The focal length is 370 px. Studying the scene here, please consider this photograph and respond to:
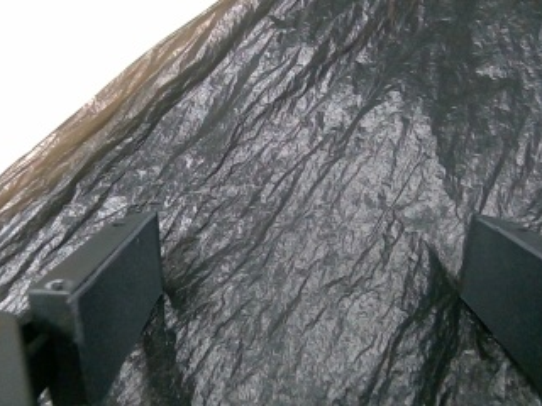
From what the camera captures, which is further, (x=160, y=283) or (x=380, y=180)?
(x=380, y=180)

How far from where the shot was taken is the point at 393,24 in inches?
6.13

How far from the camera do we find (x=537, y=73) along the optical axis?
14.4 centimetres

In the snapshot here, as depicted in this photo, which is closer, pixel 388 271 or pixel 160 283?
pixel 160 283

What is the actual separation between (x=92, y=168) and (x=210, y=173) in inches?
1.52

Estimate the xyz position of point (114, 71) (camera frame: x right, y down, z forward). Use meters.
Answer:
(-0.060, -0.051, 0.142)

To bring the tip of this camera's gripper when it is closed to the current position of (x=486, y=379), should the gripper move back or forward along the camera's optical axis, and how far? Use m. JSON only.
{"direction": "back", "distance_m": 0.034}

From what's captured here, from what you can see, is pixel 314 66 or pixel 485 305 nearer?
pixel 485 305

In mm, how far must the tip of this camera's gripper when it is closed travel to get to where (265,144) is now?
33

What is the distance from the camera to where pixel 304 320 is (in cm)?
10.4

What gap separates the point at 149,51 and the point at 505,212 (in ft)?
0.45

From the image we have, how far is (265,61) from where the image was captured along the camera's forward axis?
13.9 centimetres

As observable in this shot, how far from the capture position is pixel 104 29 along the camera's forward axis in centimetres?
15.4

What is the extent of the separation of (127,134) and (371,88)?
91mm

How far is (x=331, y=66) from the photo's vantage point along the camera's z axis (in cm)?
14.3

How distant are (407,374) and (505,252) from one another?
4.3 cm

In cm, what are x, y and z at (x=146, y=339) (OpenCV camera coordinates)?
(-2.9, 3.2, 8.5)

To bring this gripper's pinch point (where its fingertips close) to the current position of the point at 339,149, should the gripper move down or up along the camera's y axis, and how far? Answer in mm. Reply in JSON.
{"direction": "up", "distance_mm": 25}

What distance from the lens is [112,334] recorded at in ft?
0.22

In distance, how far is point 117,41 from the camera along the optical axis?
15.1cm

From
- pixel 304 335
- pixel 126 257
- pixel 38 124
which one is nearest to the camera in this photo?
pixel 126 257

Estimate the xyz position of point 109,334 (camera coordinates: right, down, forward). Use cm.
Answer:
(-2.9, 2.3, 6.5)

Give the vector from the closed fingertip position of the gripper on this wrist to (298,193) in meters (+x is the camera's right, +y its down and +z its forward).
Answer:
(-0.001, -0.010, 0.009)

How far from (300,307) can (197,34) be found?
0.364ft

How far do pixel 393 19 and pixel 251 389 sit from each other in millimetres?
153

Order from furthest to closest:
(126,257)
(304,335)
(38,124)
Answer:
(38,124), (304,335), (126,257)

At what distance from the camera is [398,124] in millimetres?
133
